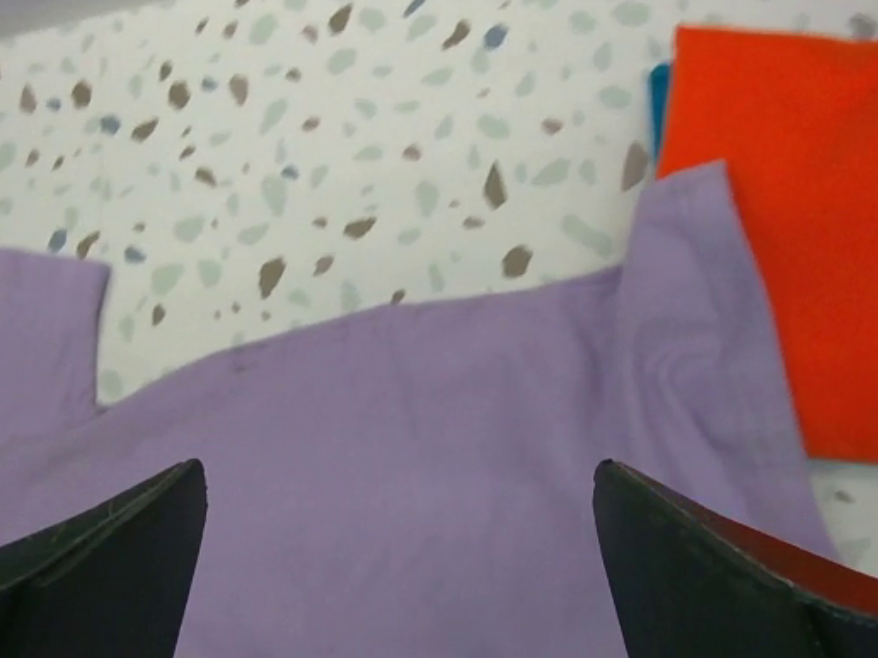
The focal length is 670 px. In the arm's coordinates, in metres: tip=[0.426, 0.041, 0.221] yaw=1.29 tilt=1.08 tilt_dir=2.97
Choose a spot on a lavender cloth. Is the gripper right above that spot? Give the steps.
Lavender cloth: pixel (399, 629)
Going straight down, the gripper lands at: (484, 506)
Offset right in the image ≈ -0.045 m
Offset up in the image ≈ -0.063 m
Image right, in the arm's axes = (cos(yaw), sin(yaw)) = (cos(1.29), sin(1.29)) = (0.277, 0.961)
Image up, in the arm's axes = (-sin(yaw), cos(yaw)) = (-0.961, 0.277)
Move = offset right · image right + offset up · image up = -0.045 · (0.277, 0.961) + (-0.063) · (-0.961, 0.277) = (0.048, -0.061) m
New position = tip + move = (0.426, 0.041) + (0.048, -0.061) = (0.474, -0.020) m
Length of the move = √(0.048² + (-0.061)²) = 0.078 m
Lined up (within 0.02 m)? 0.078 ≥ 0.02, so no
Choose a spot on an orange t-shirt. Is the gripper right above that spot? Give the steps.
Orange t-shirt: pixel (820, 123)
Going straight down, the gripper lands at: (484, 506)
Offset right in the image ≈ 0.156 m
Offset up in the image ≈ 0.159 m
Image right, in the arm's axes = (cos(yaw), sin(yaw)) = (cos(1.29), sin(1.29)) = (0.277, 0.961)
Image up, in the arm's axes = (-sin(yaw), cos(yaw)) = (-0.961, 0.277)
Move = offset right · image right + offset up · image up = 0.156 · (0.277, 0.961) + 0.159 · (-0.961, 0.277) = (-0.110, 0.194) m
New position = tip + move = (0.426, 0.041) + (-0.110, 0.194) = (0.316, 0.235) m
Length of the move = √((-0.110)² + 0.194²) = 0.223 m
Lined up (within 0.02 m)? 0.223 ≥ 0.02, so no
